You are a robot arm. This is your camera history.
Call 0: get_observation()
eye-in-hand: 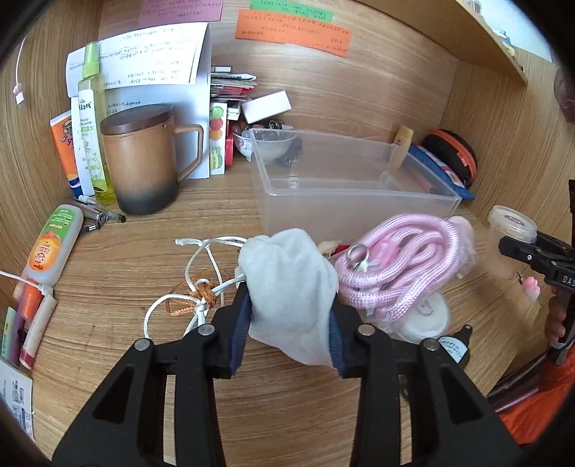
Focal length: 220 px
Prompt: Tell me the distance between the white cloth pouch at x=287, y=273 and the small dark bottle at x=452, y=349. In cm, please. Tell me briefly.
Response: I'd say 13.9 cm.

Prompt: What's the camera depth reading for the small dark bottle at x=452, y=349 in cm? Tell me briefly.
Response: I'd estimate 11.1 cm.

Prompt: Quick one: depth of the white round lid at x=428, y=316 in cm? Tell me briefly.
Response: Somewhere near 14.8 cm.

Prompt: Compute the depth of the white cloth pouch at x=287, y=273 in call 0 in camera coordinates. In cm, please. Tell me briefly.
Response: 10.6 cm or so.

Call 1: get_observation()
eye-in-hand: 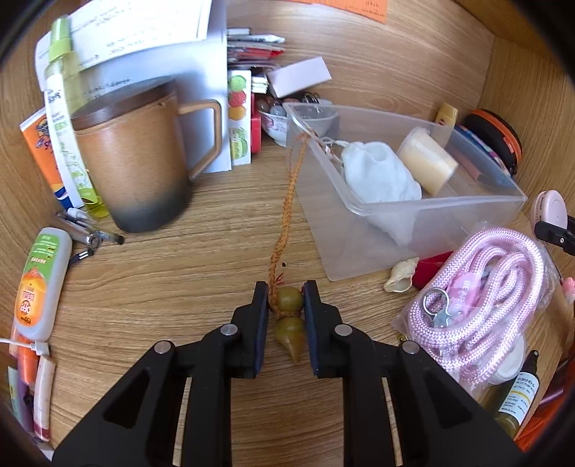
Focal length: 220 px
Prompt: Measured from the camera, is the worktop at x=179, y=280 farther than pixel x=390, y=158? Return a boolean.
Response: false

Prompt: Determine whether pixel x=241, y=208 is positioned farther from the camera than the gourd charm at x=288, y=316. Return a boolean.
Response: true

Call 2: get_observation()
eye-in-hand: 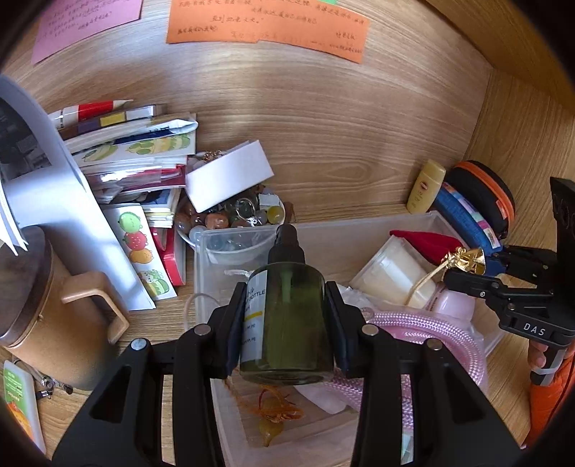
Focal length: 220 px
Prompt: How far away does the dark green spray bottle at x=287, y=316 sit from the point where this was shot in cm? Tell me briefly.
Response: Close to 8.4 cm.

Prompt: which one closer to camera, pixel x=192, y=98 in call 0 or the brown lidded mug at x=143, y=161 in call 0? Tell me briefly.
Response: The closer one is the brown lidded mug at x=143, y=161 in call 0.

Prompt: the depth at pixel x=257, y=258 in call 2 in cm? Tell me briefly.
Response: Somewhere near 18.7 cm.

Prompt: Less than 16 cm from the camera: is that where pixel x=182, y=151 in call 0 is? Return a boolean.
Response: false

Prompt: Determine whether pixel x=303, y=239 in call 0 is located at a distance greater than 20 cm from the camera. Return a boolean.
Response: false

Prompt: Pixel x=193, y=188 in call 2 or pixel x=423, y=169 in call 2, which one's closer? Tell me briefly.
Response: It looks like pixel x=193, y=188 in call 2 is nearer.

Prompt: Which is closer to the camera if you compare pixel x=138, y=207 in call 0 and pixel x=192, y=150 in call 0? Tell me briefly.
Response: It's pixel x=138, y=207 in call 0.

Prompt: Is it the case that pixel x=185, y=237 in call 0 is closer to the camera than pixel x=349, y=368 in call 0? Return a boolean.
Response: false

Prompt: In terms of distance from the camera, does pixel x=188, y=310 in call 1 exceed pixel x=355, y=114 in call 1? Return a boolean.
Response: false

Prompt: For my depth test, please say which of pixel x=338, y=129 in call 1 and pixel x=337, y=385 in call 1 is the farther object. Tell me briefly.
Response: The more distant is pixel x=338, y=129 in call 1.

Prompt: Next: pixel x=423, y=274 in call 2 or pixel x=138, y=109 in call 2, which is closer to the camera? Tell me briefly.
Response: Looks like pixel x=138, y=109 in call 2.

